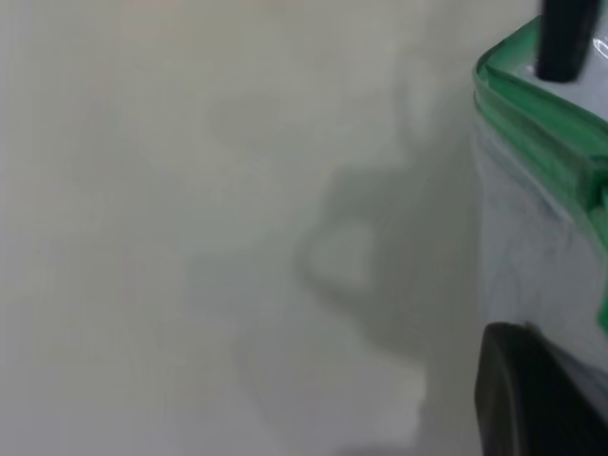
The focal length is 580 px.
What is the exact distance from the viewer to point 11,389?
0.290m

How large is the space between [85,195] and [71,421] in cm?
12.0

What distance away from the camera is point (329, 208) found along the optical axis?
11.72 inches

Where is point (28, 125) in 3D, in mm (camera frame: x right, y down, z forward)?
(-168, -65, 349)

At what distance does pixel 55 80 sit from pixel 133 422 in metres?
0.214

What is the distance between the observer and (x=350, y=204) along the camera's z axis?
0.296 meters

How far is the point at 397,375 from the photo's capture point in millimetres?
259

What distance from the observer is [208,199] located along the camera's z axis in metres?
0.311

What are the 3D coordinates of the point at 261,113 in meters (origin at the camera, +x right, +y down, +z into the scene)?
(-0.027, -0.068, 0.326)

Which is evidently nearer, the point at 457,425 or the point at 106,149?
the point at 457,425

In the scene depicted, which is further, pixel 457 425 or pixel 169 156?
pixel 169 156

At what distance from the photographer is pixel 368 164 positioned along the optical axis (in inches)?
11.93

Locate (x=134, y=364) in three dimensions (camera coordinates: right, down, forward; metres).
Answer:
(-0.085, 0.063, 0.284)

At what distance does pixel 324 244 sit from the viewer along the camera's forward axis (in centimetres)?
29.1

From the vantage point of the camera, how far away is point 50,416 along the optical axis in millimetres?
282

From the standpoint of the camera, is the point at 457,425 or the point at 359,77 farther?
the point at 359,77

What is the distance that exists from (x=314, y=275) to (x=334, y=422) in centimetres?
7.0

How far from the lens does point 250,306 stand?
285 mm

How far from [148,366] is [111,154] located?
0.125 metres

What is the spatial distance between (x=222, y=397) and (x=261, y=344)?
3.0cm

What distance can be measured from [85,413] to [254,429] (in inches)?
3.28
